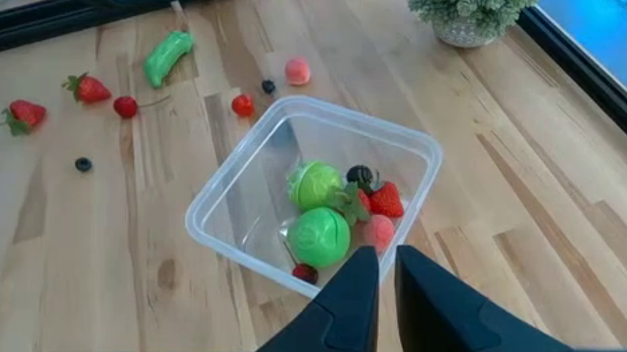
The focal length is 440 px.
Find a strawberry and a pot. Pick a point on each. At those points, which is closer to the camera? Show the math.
Strawberry: pixel (386, 199), depth ≈ 39.6 cm
Pot: pixel (463, 36), depth ≈ 51.9 cm
Comparison: 39.6 < 51.9
Closer: strawberry
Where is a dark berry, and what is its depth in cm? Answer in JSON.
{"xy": [359, 176], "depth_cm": 40.1}
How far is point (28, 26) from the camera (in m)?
0.64
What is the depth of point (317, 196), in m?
0.39
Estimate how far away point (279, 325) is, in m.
0.36
